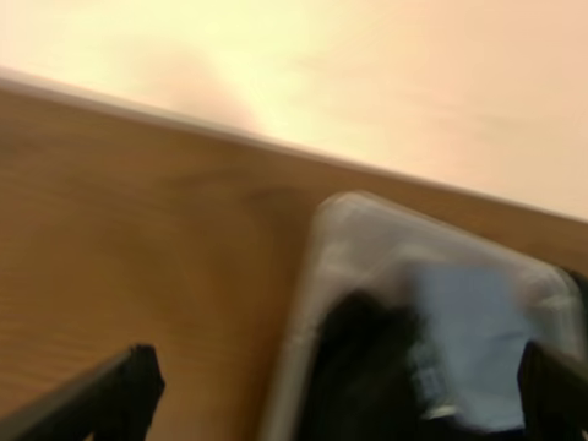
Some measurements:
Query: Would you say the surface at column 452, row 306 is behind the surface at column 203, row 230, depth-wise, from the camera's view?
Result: no
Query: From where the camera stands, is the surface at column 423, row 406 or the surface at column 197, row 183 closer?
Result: It looks like the surface at column 423, row 406 is nearer.
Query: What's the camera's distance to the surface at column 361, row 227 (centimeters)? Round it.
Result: I'd estimate 40cm.
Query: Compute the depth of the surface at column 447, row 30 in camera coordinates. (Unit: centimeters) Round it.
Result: Around 41cm.
